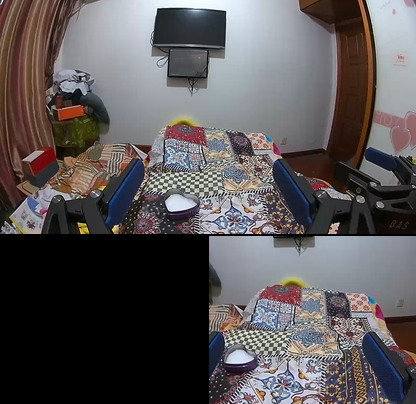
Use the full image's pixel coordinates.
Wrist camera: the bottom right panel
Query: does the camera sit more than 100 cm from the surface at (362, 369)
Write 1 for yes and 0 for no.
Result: 0
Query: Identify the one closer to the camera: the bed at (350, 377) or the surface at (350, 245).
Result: The bed at (350, 377)
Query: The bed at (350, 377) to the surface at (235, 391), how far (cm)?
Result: Approx. 29 cm
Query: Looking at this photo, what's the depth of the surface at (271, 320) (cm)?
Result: Approx. 80 cm
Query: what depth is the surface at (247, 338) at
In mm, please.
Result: Approx. 552 mm
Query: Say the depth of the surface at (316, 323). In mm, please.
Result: Approx. 762 mm
